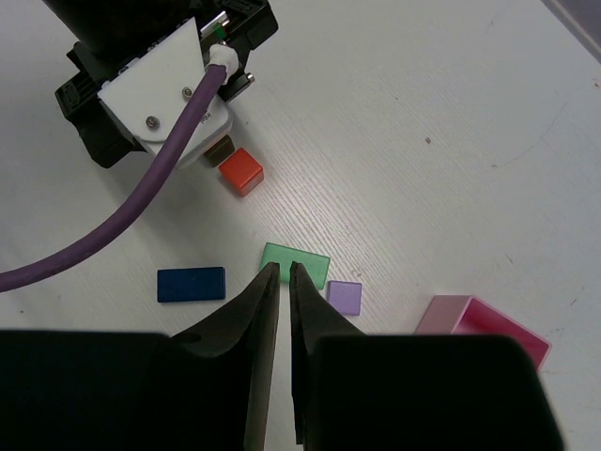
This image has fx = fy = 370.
<question>For someone being photographed and looking back at this camera, is the pink tray at (449, 314) on their left or right?</question>
<answer>left</answer>
<question>With y pointing up, when moving the mouse from the red block at (240, 169) to the green brick at (315, 263), is the vertical offset negative or positive?</question>
<answer>negative</answer>
<question>Would turning the camera left swing it toward or away from the pink tray at (449, 314)?</question>
<answer>away from</answer>
<question>If the photo is rotated 90 degrees clockwise, which ends up farther right: the red block at (240, 169) or the green brick at (315, 263)?</question>
<answer>the red block</answer>
<question>Would a leftward sideways sweep of the gripper, in the camera's view, be the direction that could clip the red block at (240, 169)?</question>
<answer>yes</answer>
<question>As a shutter curtain closes across the frame starting from the left, which is hidden last, the purple cube at (343, 293) or the blue brick at (192, 284)?</question>
<answer>the purple cube</answer>
